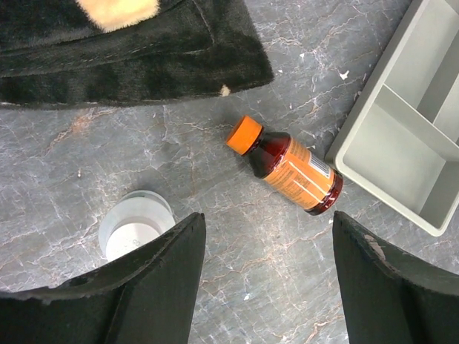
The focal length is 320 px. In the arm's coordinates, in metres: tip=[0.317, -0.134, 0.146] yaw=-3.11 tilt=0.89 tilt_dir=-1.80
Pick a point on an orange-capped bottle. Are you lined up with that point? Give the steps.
Orange-capped bottle: pixel (285, 164)
Spot straight below the gripper: (221, 196)
Offset right in the image ~ 0.042 m
Offset up in the image ~ 0.026 m
Image right, in the arm's axes = (cos(yaw), sin(yaw)) = (cos(-3.11), sin(-3.11)) = (-1.000, -0.032)
Image up, in the arm's axes = (-sin(yaw), cos(yaw)) = (0.032, -1.000)
Move = offset right * image right + offset up * image up = 0.042 * (-1.000, -0.032) + 0.026 * (0.032, -1.000) = (-0.041, -0.027) m
New position = tip + move = (0.317, -0.134) + (-0.041, -0.027) = (0.276, -0.161) m
Length of the move = sqrt((-0.041)**2 + (-0.027)**2) = 0.049 m
Lined up (within 0.02 m)? 0.049 >= 0.02, so no
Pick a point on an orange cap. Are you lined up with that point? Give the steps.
Orange cap: pixel (246, 133)
Spot straight below the gripper: (221, 196)
Offset right in the image ~ 0.014 m
Offset up in the image ~ 0.051 m
Image right, in the arm's axes = (cos(yaw), sin(yaw)) = (cos(-3.11), sin(-3.11)) = (-1.000, -0.032)
Image up, in the arm's axes = (-sin(yaw), cos(yaw)) = (0.032, -1.000)
Move = offset right * image right + offset up * image up = 0.014 * (-1.000, -0.032) + 0.051 * (0.032, -1.000) = (-0.012, -0.051) m
New position = tip + move = (0.317, -0.134) + (-0.012, -0.051) = (0.305, -0.185) m
Length of the move = sqrt((-0.012)**2 + (-0.051)**2) = 0.052 m
Lined up (within 0.02 m)? 0.052 >= 0.02, so no
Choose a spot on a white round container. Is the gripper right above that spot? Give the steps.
White round container: pixel (139, 219)
Spot straight below the gripper: (221, 196)
Offset right in the image ~ -0.060 m
Offset up in the image ~ -0.004 m
Image right, in the arm's axes = (cos(yaw), sin(yaw)) = (cos(-3.11), sin(-3.11)) = (-1.000, -0.032)
Image up, in the arm's axes = (-sin(yaw), cos(yaw)) = (0.032, -1.000)
Move = offset right * image right + offset up * image up = -0.060 * (-1.000, -0.032) + (-0.004) * (0.032, -1.000) = (0.060, 0.006) m
New position = tip + move = (0.317, -0.134) + (0.060, 0.006) = (0.377, -0.128) m
Length of the move = sqrt(0.060**2 + 0.006**2) = 0.060 m
Lined up (within 0.02 m)? 0.060 >= 0.02, so no
